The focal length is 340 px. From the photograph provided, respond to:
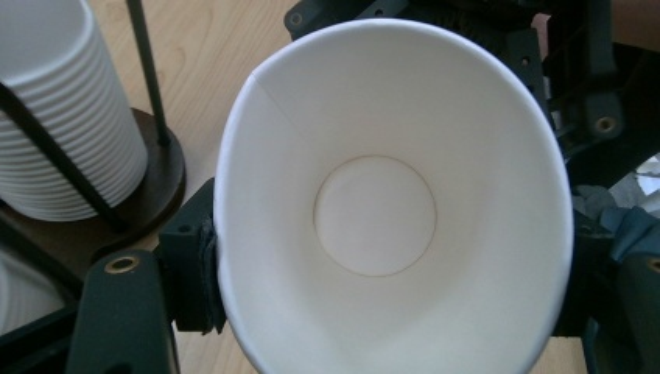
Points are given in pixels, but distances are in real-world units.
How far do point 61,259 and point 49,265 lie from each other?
4.9 cm

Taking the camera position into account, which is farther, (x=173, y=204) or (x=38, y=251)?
(x=173, y=204)

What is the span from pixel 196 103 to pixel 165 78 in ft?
0.119

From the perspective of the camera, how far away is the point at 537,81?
109mm

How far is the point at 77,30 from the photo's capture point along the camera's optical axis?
13.1 centimetres

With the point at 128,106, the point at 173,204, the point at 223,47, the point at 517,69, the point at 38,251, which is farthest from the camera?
the point at 223,47

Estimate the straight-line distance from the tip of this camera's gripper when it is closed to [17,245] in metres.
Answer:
0.122

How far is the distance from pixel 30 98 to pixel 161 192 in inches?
3.67

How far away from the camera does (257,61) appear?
0.302 meters

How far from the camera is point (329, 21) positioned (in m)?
0.136

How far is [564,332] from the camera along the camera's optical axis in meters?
0.069

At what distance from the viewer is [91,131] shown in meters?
0.153

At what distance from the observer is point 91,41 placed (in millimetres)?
137

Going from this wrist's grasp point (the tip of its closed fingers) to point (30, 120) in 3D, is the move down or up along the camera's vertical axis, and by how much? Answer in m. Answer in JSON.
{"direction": "up", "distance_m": 0.024}

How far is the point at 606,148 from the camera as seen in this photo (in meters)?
0.306

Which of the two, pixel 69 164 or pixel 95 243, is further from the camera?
pixel 95 243

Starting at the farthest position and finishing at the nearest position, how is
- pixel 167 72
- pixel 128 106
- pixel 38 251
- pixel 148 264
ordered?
pixel 167 72
pixel 128 106
pixel 38 251
pixel 148 264

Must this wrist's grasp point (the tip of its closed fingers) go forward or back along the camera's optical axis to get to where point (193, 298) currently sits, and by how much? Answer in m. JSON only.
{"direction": "back", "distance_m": 0.043}

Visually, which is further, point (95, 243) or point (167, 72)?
point (167, 72)

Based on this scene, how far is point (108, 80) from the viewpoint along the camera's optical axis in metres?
0.155

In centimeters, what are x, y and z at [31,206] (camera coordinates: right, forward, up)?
(-15.3, 17.2, -1.0)

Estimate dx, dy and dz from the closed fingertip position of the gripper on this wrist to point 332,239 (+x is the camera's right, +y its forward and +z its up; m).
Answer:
(-0.009, -0.001, -0.015)

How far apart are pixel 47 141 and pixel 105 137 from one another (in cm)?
4.1

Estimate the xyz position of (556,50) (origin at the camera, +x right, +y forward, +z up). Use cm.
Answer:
(7.8, 11.6, 4.7)

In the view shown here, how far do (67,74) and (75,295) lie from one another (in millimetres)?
106

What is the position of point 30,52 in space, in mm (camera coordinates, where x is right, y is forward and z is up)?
(-104, 116, 47)

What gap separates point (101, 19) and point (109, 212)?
0.213 m
